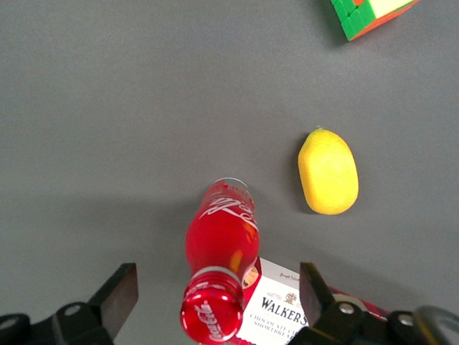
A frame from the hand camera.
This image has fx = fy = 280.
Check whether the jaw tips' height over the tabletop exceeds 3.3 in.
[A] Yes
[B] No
A
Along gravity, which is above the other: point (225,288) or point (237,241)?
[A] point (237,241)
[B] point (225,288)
B
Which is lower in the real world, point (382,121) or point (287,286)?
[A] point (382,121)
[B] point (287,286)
A
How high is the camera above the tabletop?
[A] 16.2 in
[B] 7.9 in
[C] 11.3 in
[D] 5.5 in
C
